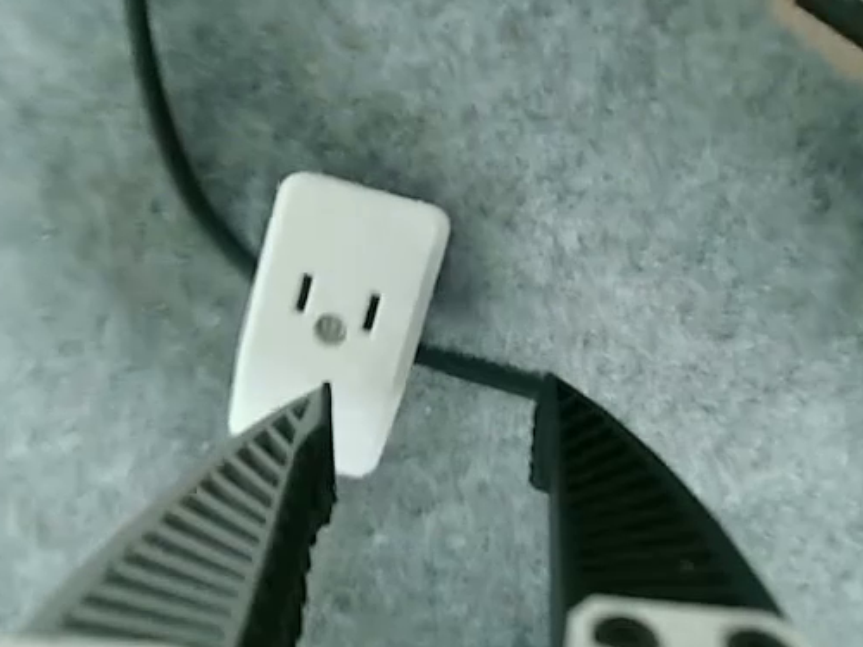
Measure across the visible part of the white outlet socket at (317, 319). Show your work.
Actual span ≈ 3.4 cm
Opposite edges: (249, 300), (417, 348)
Span in the image = √((417 - 249)² + (348 - 300)²) = 175 px
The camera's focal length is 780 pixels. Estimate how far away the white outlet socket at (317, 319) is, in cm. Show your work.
Depth = focal length · actual span / span in the image = 780 · 3.4 / 175 = 15.2 cm
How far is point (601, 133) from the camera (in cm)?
14.6
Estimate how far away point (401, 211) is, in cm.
14.5
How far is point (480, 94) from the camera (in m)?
0.15
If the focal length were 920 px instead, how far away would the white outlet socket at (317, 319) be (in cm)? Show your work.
Depth = focal length · actual span / span in the image = 920 · 3.4 / 175 = 17.9 cm
